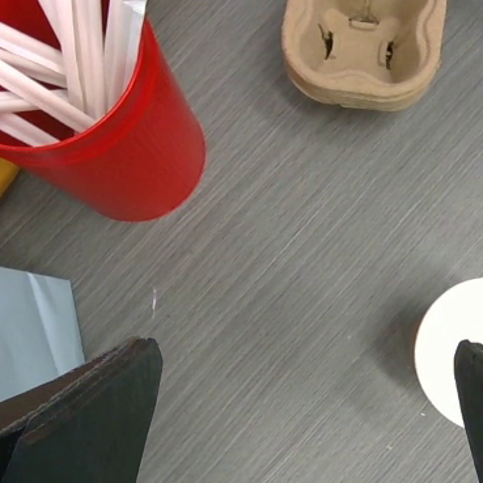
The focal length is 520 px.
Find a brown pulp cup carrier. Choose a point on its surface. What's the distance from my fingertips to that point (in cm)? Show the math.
Where the fingertips would meet: pixel (306, 349), depth ≈ 14.9 cm
Brown pulp cup carrier: pixel (361, 29), depth ≈ 37.8 cm
Forward = object depth - fingertip depth = 37.8 - 14.9 = 22.9 cm
Right of the fingertips ≈ 3.6 cm
Down from the fingertips ≈ -20.8 cm
Straight-line distance = √(forward² + right² + down²) = √(22.9² + 3.6² + (-20.8)²) = 31.1 cm
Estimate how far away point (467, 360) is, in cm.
14.0
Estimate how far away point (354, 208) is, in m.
0.39
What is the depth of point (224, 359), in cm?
37.9
